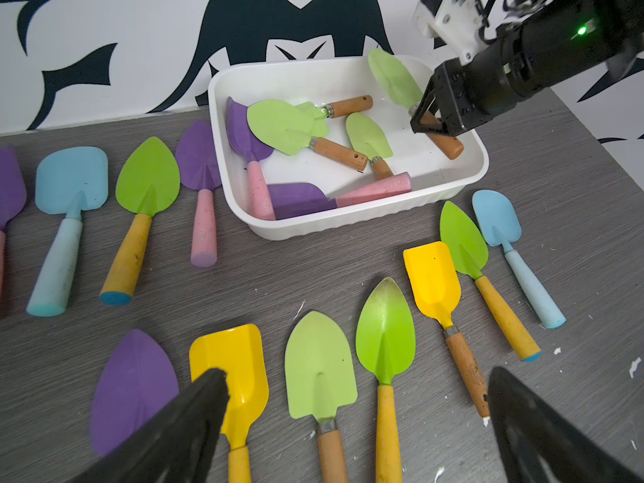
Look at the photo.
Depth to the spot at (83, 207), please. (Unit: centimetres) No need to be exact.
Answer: Around 36 centimetres.
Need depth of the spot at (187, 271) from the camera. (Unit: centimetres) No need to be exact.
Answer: Around 34 centimetres.
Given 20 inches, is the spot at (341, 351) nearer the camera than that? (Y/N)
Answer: Y.
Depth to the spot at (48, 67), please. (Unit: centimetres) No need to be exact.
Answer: Around 38 centimetres.
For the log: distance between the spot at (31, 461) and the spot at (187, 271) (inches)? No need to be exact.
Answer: Around 7 inches.
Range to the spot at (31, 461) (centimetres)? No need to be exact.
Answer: Around 26 centimetres.
